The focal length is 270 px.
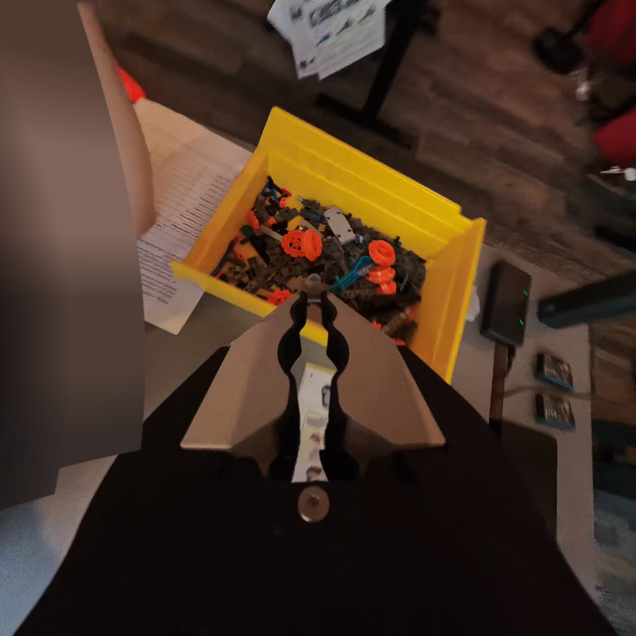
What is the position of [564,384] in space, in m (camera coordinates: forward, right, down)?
(0.398, 0.368, 0.099)

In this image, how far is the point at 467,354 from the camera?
0.390 meters

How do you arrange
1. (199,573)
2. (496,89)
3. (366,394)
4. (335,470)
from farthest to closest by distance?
1. (496,89)
2. (335,470)
3. (366,394)
4. (199,573)

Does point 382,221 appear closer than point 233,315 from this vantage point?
No

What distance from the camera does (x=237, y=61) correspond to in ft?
4.469

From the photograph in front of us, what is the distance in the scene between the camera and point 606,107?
1.960 metres

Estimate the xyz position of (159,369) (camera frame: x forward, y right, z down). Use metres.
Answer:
(0.297, -0.177, 0.057)

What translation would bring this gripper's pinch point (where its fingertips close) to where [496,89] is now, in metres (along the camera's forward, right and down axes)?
(1.625, 1.188, -1.506)

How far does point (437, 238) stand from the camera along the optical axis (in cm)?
36.5

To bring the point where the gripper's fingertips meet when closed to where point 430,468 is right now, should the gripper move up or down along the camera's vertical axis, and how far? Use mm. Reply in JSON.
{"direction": "down", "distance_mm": 47}

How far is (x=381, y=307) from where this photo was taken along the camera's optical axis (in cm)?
35.2

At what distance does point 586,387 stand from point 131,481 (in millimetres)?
594

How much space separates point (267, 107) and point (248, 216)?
1.339m

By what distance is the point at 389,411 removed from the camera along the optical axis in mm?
72

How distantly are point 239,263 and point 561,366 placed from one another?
49.7cm

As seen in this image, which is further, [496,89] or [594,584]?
[496,89]

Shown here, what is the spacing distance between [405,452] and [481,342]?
406 mm

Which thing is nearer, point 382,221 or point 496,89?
point 382,221

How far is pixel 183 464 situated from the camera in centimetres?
6.0

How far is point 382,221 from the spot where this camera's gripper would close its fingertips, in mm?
268

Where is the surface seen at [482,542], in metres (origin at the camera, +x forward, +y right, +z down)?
(0.045, 0.028, 0.038)

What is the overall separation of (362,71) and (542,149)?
125.6 cm

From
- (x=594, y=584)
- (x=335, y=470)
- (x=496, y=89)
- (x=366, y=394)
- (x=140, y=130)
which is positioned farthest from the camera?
(x=496, y=89)

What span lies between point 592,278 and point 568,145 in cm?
98.2

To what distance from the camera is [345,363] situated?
0.090 m

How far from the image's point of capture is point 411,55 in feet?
5.501

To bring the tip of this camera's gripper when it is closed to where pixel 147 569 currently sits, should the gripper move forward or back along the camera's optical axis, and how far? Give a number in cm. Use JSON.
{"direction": "back", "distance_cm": 11.1}
